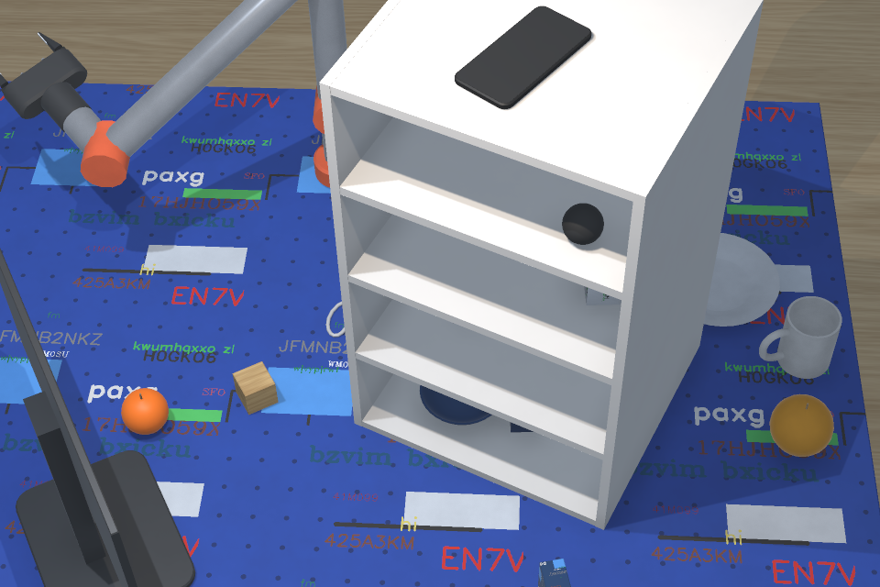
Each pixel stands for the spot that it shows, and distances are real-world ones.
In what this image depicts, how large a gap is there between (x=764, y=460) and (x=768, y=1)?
1.989 metres

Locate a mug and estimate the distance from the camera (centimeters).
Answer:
[797, 342], 196.5 centimeters

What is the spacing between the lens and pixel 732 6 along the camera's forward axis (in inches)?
62.61

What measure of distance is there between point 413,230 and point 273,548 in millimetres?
427

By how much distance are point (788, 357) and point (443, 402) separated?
45.6 centimetres

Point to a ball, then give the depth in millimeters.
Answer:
(583, 224), 1542 millimeters

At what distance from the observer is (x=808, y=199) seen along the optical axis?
87.34 inches

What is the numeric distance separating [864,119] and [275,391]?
1896mm

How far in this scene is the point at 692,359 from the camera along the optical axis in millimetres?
2033

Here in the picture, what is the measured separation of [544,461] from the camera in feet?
6.301

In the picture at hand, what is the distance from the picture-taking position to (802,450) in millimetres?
1895

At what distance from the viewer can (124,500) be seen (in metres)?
1.896

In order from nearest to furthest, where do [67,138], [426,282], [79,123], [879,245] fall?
[426,282] < [79,123] < [67,138] < [879,245]

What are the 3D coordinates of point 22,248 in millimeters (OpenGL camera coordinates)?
(-596, 65, -2182)

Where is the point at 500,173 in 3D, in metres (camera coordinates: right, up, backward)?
(0.064, 0.128, -1.642)

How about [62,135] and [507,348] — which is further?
[62,135]

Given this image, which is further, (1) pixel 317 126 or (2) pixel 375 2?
(2) pixel 375 2

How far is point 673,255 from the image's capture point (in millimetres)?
1645

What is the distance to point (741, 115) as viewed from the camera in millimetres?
1718
